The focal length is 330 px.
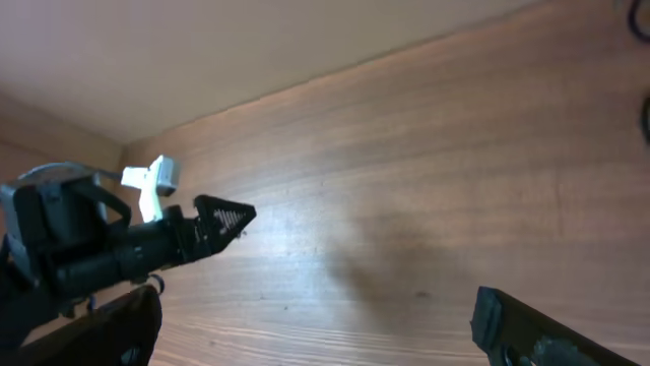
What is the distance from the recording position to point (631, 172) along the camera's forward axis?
1.365 ft

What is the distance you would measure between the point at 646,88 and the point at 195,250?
0.61 m

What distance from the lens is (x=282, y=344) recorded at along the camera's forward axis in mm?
576

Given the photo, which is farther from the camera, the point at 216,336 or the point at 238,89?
the point at 238,89

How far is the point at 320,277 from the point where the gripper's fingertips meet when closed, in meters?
0.50

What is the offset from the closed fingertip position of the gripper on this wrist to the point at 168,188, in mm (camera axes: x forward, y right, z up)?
(298, -184, 27)

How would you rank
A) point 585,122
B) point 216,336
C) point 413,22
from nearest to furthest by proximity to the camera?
point 585,122 < point 413,22 < point 216,336

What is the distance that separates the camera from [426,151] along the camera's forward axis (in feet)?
1.83

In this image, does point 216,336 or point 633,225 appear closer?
point 633,225

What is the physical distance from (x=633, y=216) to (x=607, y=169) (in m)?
0.07

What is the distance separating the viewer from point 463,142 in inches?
20.96

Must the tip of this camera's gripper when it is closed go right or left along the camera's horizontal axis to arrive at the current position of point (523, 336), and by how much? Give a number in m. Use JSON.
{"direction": "right", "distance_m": 0.046}

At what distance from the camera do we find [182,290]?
28.89 inches

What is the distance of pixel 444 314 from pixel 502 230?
146mm

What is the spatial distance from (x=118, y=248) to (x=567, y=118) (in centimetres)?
59.8

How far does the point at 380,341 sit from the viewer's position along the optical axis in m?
0.50

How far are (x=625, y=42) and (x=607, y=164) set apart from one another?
0.19 metres

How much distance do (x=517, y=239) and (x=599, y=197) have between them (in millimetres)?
112

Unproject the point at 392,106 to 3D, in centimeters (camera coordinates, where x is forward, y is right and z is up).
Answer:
(61.8, 13.3, 14.3)

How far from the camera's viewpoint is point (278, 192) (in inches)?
27.06

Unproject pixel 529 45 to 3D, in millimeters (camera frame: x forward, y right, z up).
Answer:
(528, 337, 222)

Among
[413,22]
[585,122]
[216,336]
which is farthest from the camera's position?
[216,336]

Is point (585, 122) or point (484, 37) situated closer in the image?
point (585, 122)

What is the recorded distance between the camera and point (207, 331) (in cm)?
66.4

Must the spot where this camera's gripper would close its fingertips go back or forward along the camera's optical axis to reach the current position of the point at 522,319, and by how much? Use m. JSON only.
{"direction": "back", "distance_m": 0.020}

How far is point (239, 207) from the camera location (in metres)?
0.40

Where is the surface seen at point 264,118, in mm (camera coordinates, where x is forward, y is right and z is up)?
(779, -135, 151)
